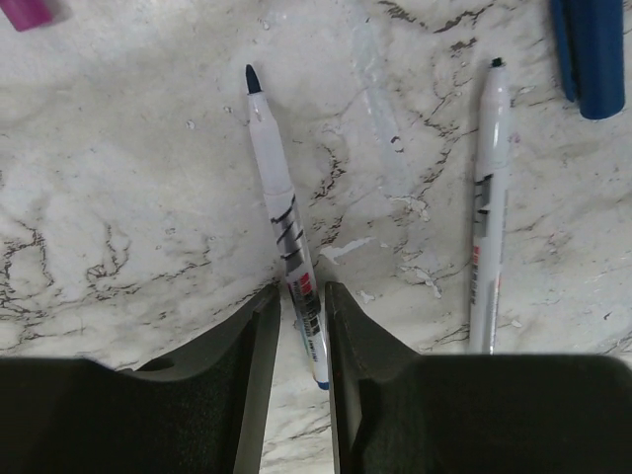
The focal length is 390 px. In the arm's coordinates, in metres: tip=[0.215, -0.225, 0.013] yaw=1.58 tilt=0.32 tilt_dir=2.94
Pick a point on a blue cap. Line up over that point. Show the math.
Blue cap: at (589, 25)
Where the gripper would land: (300, 290)
Gap right in the image: about 0.075 m
Gap up in the image: about 0.089 m
Image right, in the arm's axes = (cos(yaw), sin(yaw)) = (cos(1.58), sin(1.58)) = (-0.009, 1.000)
Image up, in the arm's axes = (-sin(yaw), cos(yaw)) = (-1.000, -0.009)
Move = gap right * image right + gap up * image up = 0.075 * (-0.009, 1.000) + 0.089 * (-1.000, -0.009) = (-0.090, 0.074) m
Target = tip + move = (0.215, -0.225) + (-0.090, 0.074) = (0.125, -0.151) m
Length of the move = sqrt((-0.090)^2 + 0.074^2) = 0.117 m
Lined up before the move (within 0.02 m)? 0.117 >= 0.02, so no
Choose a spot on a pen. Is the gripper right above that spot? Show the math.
Pen: at (279, 197)
Where the gripper would land: (300, 290)
Gap right in the image: about -0.007 m
Gap up in the image: about 0.041 m
Image right, in the arm's axes = (cos(yaw), sin(yaw)) = (cos(1.58), sin(1.58)) = (-0.009, 1.000)
Image up, in the arm's axes = (-sin(yaw), cos(yaw)) = (-1.000, -0.009)
Move = gap right * image right + gap up * image up = -0.007 * (-0.009, 1.000) + 0.041 * (-1.000, -0.009) = (-0.041, -0.007) m
Target = tip + move = (0.215, -0.225) + (-0.041, -0.007) = (0.174, -0.232) m
Length of the move = sqrt((-0.041)^2 + (-0.007)^2) = 0.042 m
Lined up (within 0.02 m)? 0.042 >= 0.02, so no
